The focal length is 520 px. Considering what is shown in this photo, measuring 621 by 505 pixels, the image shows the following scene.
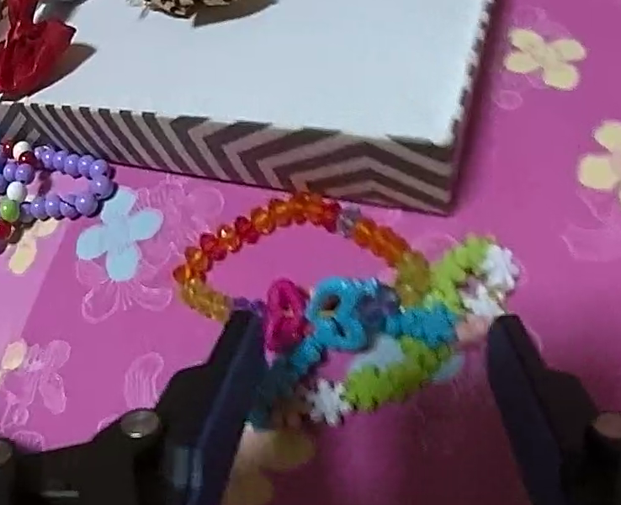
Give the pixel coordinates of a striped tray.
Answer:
(242, 156)

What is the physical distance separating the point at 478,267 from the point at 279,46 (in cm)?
14.3

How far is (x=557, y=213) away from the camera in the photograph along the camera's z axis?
154 mm

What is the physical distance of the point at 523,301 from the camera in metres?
0.143

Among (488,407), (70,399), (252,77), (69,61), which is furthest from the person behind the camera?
(69,61)

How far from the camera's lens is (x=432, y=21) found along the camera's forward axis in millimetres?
211

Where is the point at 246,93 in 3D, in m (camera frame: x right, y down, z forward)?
(-0.029, -0.067, 0.213)

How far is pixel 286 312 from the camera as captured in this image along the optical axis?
0.151 metres

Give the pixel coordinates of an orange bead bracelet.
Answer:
[276, 240]

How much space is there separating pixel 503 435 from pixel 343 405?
0.044 m

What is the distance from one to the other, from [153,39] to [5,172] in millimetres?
105

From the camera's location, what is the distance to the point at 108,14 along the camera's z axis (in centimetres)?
28.1

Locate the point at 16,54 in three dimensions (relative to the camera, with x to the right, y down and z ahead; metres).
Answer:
(-0.180, -0.110, 0.255)

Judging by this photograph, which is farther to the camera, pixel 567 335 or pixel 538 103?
pixel 538 103

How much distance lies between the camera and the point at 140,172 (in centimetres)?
20.4

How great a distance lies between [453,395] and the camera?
0.443 feet

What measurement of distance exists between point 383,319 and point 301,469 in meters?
0.048

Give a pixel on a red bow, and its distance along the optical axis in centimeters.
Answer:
(28, 42), 25.7 centimeters

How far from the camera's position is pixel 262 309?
0.156m

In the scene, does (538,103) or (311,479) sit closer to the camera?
(311,479)
